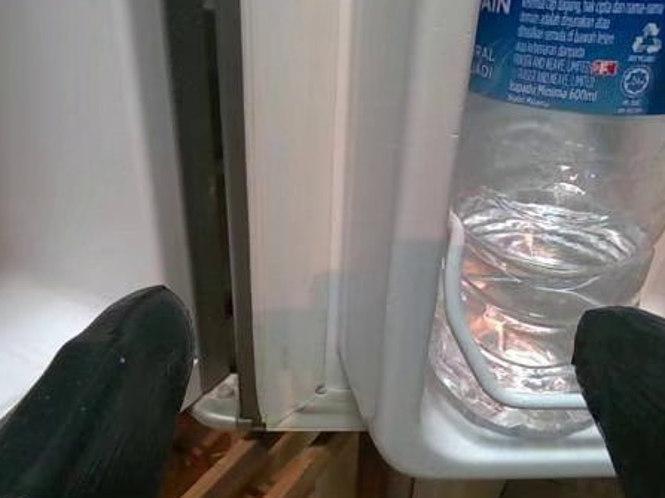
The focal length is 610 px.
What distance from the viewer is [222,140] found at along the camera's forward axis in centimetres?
20.8

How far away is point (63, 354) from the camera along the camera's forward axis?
2.87 inches

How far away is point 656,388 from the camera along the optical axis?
0.076 m

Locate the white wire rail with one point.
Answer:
(522, 399)

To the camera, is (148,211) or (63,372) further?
(148,211)

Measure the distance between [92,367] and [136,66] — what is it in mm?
155

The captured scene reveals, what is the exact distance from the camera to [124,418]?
0.071m

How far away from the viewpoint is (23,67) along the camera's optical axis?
22.6 cm

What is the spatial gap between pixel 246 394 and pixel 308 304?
0.057 meters

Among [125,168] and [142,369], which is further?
[125,168]

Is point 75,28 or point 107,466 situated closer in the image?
point 107,466

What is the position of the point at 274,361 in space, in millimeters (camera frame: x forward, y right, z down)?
(227, -22, 43)

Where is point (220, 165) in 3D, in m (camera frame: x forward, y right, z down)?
(0.213, -0.039, -0.029)

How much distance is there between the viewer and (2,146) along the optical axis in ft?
0.836

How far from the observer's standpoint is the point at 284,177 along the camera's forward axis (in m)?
0.190

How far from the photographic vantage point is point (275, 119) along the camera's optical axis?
182 mm

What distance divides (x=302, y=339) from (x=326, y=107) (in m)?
0.083

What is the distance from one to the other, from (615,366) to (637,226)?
9.0cm
